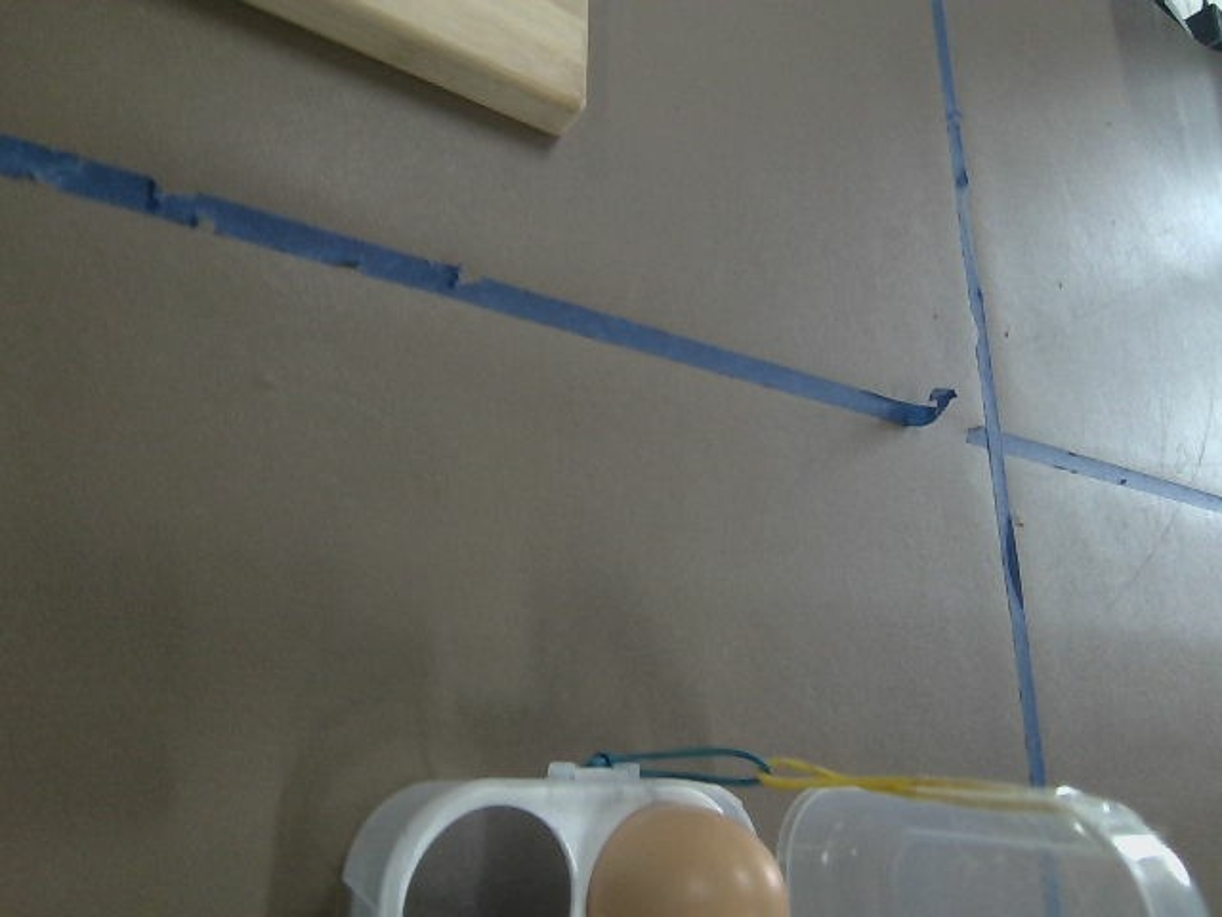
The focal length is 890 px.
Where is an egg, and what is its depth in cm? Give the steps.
Pixel: (676, 860)
Edge pixels: (598, 860), (774, 860)
Span in the image = 774 - 598 = 176 px
Actual span ≈ 4.3 cm
Depth = focal length * actual span / span in the image = 890 * 4.3 / 176 = 21.7 cm
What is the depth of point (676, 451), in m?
0.30
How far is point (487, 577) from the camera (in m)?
0.25
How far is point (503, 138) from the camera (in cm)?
28.7
